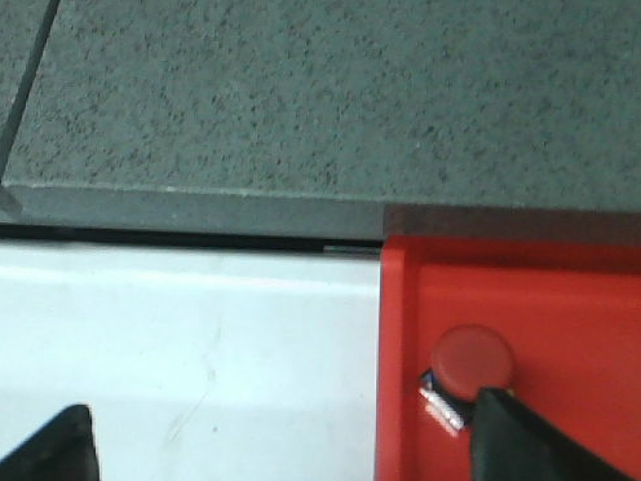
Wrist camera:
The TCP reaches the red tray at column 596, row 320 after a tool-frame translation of 18.1 cm right, 8.6 cm down and 24.3 cm forward.
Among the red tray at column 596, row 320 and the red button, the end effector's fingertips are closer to the red button.
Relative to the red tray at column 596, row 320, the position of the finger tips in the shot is lower.
